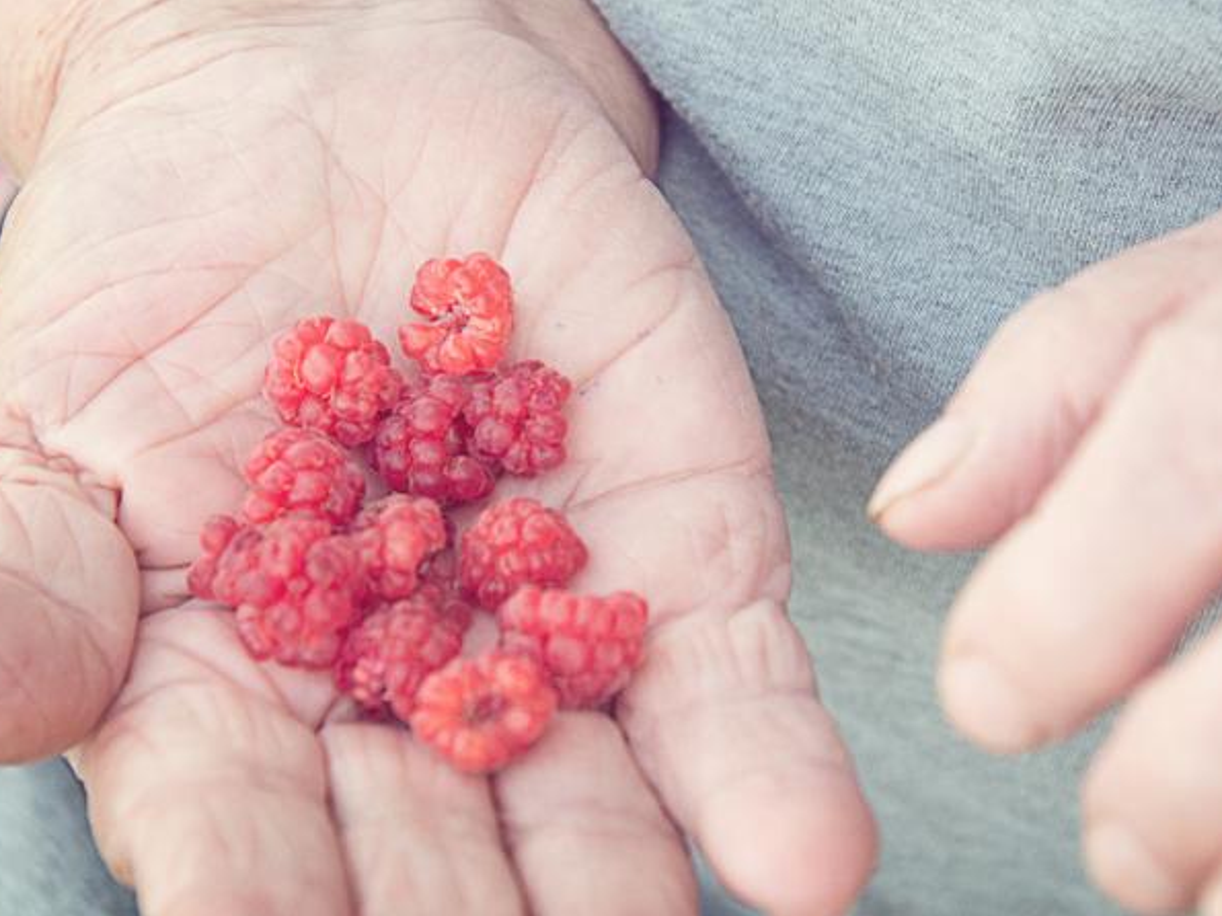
true distance pixel (134, 487) to pixel (68, 541) = 1.6 cm.
measured depth of the pile of raspberry at (407, 535) = 35.2 cm.
measured depth of pixel (134, 487) = 33.8 cm.
distance camera to pixel (265, 66) = 37.0 cm.
measured depth of pixel (208, 592) = 33.1 cm.
measured distance the pile of raspberry at (407, 535) to pixel (208, 592) = 3.0 cm.
